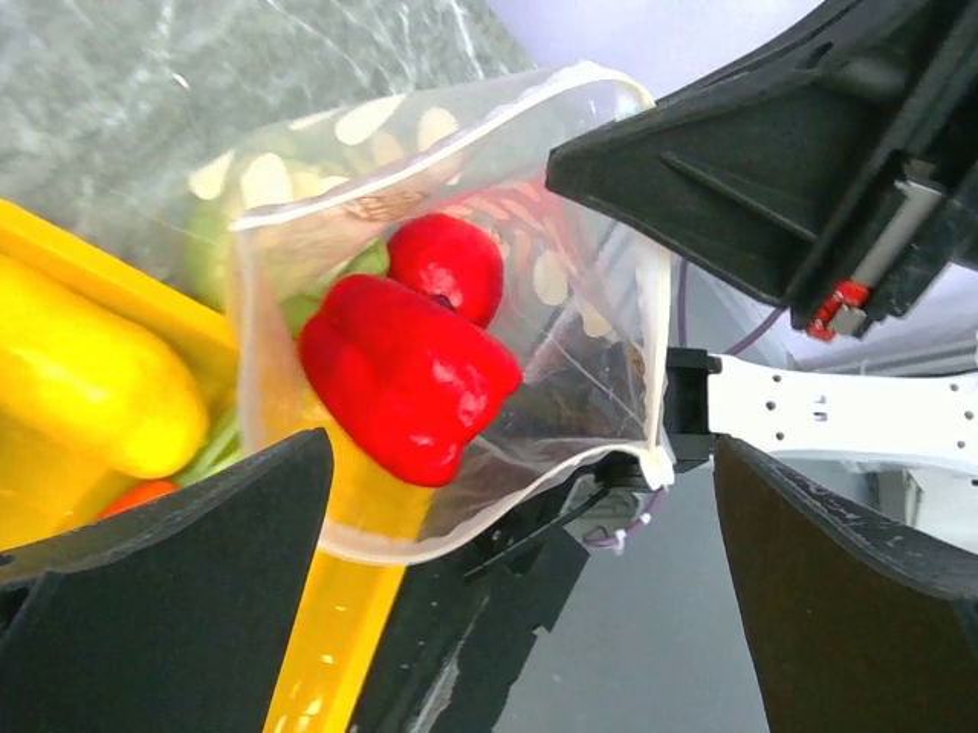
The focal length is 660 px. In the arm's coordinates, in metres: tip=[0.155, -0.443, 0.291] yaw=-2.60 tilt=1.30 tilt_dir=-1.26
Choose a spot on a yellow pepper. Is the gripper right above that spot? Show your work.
Yellow pepper: pixel (52, 359)
Where the gripper would land: (220, 527)
Gap right in the picture ≈ -0.088 m
Gap up in the picture ≈ 0.059 m
Picture right, in the arm's axes = (cos(yaw), sin(yaw)) = (cos(-2.60), sin(-2.60)) = (-0.857, -0.516)
Picture up, in the arm's axes = (-sin(yaw), cos(yaw)) = (0.516, -0.857)
Move = gap right · picture right + gap up · picture up = -0.088 · (-0.857, -0.516) + 0.059 · (0.516, -0.857) = (0.106, -0.005) m
Goal = tip + move = (0.155, -0.443) + (0.106, -0.005) = (0.261, -0.448) m
Distance to move = √(0.106² + (-0.005)²) = 0.106 m
Lined up (within 0.02 m)? 0.106 ≥ 0.02, so no
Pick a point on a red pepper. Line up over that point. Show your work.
Red pepper: pixel (413, 374)
Where the gripper would land: (220, 527)
Gap right in the picture ≈ 0.019 m
Gap up in the picture ≈ 0.046 m
Picture right, in the arm's axes = (cos(yaw), sin(yaw)) = (cos(-2.60), sin(-2.60)) = (-0.857, -0.516)
Picture up, in the arm's axes = (-sin(yaw), cos(yaw)) = (0.516, -0.857)
Move = gap right · picture right + gap up · picture up = 0.019 · (-0.857, -0.516) + 0.046 · (0.516, -0.857) = (0.007, -0.049) m
Goal = tip + move = (0.155, -0.443) + (0.007, -0.049) = (0.162, -0.492) m
Distance to move = √(0.007² + (-0.049)²) = 0.049 m
Lined up before moving (within 0.02 m)? 0.049 ≥ 0.02, so no
